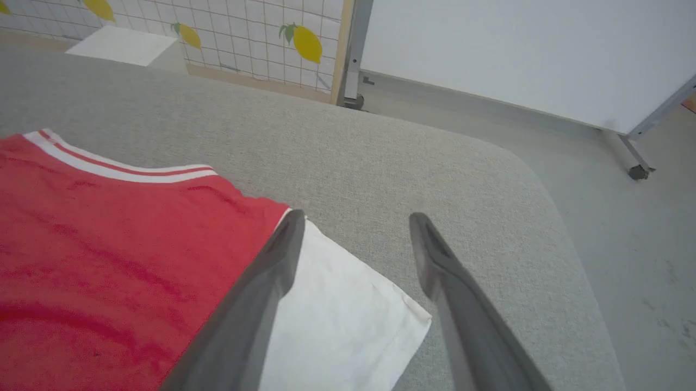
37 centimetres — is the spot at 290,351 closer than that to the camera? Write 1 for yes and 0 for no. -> 1
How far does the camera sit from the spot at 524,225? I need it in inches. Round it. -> 11 inches
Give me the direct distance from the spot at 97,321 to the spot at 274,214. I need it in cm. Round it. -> 12 centimetres
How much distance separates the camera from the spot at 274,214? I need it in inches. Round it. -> 8 inches
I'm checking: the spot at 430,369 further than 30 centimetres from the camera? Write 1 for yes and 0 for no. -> 0
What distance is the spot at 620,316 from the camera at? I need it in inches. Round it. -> 24 inches
